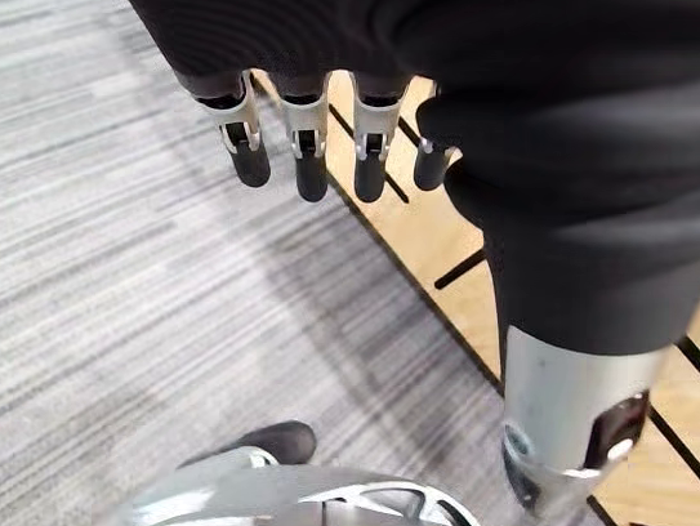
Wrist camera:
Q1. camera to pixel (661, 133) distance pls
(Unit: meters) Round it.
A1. 0.05 meters from the camera.

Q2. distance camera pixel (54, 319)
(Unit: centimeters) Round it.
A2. Somewhere near 57 centimeters.

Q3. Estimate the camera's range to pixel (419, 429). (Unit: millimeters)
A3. I'd say 642 millimeters.

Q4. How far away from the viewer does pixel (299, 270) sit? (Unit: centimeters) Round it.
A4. Maybe 70 centimeters.

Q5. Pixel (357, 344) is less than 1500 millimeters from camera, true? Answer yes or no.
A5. yes

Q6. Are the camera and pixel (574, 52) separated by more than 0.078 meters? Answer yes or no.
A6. no

